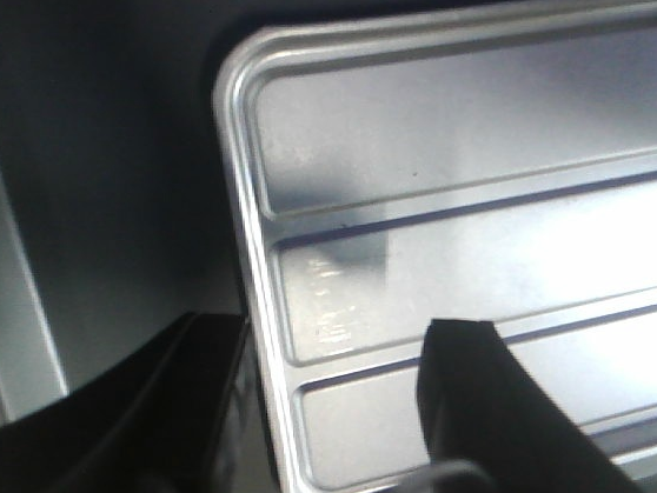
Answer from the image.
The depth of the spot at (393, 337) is 6 inches.
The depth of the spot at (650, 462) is 7 inches.
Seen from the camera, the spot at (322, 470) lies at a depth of 7 inches.
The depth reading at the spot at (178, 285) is 6 inches.
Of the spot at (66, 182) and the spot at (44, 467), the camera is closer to the spot at (44, 467).
